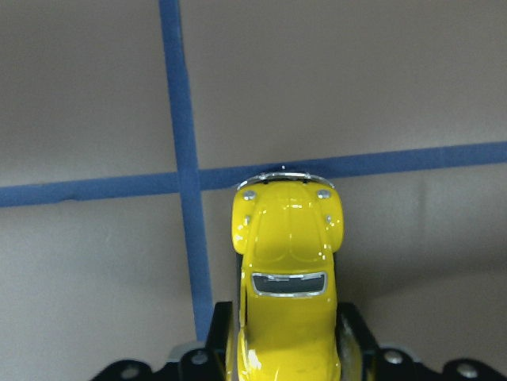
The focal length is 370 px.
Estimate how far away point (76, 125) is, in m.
0.174
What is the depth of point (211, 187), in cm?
17.6
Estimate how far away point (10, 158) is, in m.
0.177
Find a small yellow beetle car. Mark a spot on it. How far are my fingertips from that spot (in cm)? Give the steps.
Where the fingertips would meet: at (284, 324), depth ~ 16.0 cm
Small yellow beetle car: at (287, 214), depth ~ 14.3 cm
Forward = object depth - fingertip depth = 14.3 - 16.0 = -1.7 cm
Right of the fingertips ~ 0.0 cm
Down from the fingertips ~ -4.9 cm
Total distance = sqrt(forward**2 + right**2 + down**2) = sqrt((-1.7)**2 + 0.0**2 + (-4.9)**2) = 5.2 cm
